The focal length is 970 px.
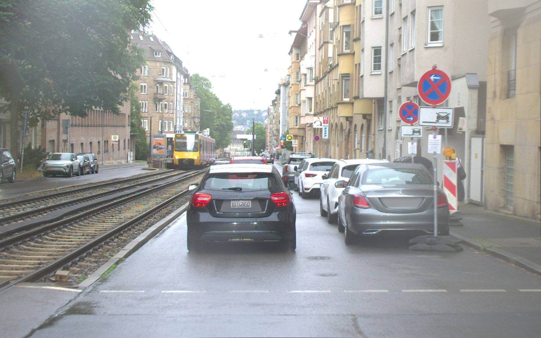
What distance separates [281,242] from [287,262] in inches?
13.0

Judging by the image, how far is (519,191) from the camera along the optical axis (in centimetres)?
2436

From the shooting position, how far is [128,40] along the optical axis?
5165 centimetres

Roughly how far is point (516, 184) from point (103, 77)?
31.8 meters

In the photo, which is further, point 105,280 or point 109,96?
point 109,96

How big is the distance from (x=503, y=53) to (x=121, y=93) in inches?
1259

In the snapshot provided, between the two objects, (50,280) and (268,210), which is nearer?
(50,280)

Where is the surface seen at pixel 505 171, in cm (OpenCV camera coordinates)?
(612, 15, 2489)

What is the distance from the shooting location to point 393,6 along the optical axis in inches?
1843

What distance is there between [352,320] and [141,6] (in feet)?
147

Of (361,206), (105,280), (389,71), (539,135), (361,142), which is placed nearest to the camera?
(105,280)

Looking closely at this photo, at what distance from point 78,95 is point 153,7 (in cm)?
685

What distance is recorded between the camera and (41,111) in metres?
56.7

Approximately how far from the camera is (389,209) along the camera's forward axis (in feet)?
52.2

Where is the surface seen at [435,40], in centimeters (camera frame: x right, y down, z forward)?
(553, -413, 3206)

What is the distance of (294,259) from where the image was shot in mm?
14593

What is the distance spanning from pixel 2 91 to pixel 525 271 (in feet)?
174

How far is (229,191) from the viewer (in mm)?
14921

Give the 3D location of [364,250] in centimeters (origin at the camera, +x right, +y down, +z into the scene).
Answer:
(157, 139, 1587)

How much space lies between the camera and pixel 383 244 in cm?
1630

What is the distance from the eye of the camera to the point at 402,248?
16.3m

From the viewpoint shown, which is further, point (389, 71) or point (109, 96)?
point (109, 96)

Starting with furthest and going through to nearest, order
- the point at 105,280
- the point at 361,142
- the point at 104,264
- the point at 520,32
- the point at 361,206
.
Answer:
1. the point at 361,142
2. the point at 520,32
3. the point at 361,206
4. the point at 104,264
5. the point at 105,280
